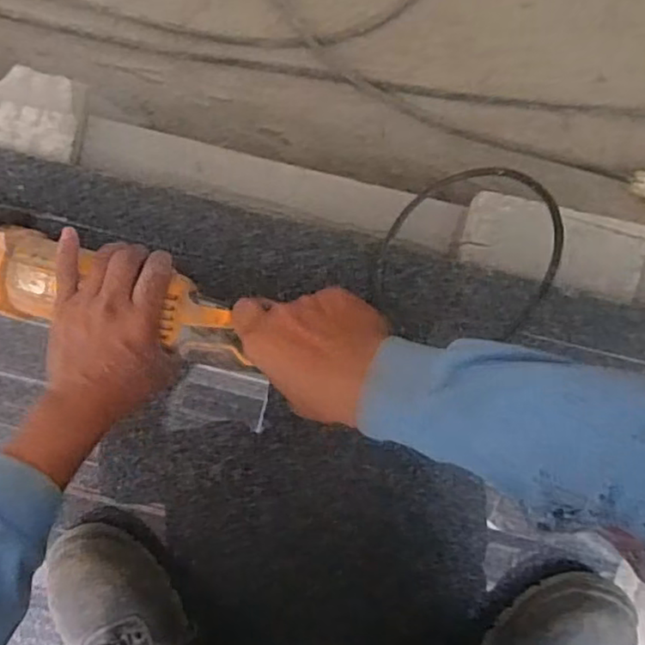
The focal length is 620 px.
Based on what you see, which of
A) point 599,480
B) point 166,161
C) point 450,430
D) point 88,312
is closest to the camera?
point 599,480

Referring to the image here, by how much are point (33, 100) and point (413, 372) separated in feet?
1.52

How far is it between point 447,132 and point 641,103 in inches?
8.68

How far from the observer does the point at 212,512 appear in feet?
1.94

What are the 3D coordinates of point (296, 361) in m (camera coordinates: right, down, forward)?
(-0.018, 0.028, 0.414)

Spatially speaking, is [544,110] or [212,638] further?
[544,110]

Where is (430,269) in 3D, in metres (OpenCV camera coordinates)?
(0.097, -0.044, 0.601)

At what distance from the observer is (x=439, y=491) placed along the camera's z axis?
0.61 m

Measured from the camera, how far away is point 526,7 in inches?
31.09

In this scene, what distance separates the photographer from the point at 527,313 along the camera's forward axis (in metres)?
0.61

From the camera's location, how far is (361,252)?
59.3 cm

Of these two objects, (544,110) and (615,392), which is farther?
(544,110)

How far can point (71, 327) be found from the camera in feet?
1.46

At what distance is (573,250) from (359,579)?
0.38m

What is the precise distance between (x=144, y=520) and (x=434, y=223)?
41.0 cm

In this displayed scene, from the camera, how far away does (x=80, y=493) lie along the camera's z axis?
0.57 metres

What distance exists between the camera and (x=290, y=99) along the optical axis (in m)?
0.78

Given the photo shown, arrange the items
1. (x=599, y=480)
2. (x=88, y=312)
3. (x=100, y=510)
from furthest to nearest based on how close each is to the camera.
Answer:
(x=100, y=510), (x=88, y=312), (x=599, y=480)

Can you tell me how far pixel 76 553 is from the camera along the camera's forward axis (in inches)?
20.35

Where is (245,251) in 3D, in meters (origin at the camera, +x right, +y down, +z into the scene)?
(-0.074, -0.063, 0.590)

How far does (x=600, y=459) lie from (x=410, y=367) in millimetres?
109

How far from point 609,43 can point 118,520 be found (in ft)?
2.48
